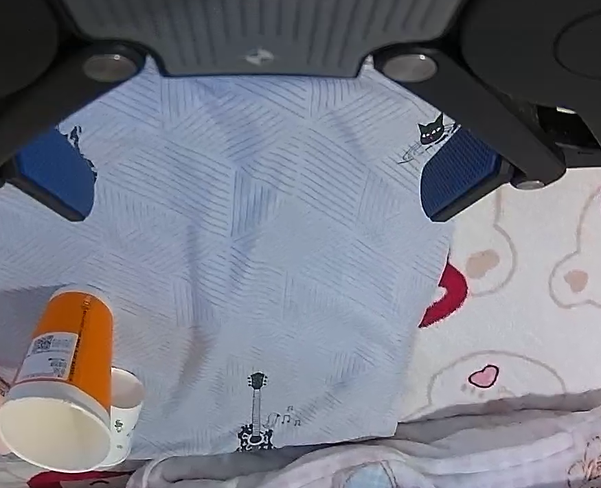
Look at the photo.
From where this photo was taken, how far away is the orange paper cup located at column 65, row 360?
31.5 cm.
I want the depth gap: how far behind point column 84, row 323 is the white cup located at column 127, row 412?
6.4 cm.
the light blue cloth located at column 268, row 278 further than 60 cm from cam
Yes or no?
No.
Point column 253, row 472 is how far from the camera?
52.7 cm.
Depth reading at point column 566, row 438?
52.3 cm.
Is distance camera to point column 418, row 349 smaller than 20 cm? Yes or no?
No.
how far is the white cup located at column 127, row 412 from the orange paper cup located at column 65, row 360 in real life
12.9 cm.
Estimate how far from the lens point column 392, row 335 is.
48.4 cm.
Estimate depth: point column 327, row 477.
52.0 cm.
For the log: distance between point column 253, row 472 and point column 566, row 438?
37.7 cm.
